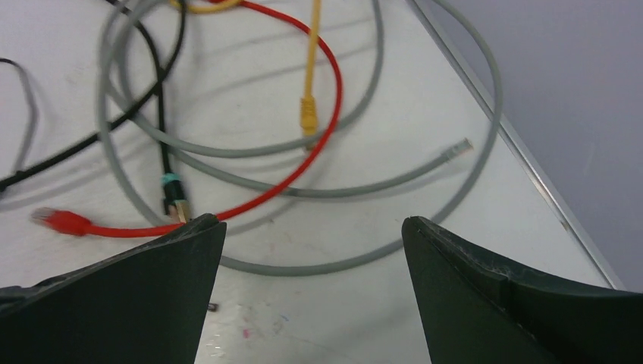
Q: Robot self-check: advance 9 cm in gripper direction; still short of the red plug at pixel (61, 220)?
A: No
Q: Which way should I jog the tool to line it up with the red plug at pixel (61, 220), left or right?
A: Left
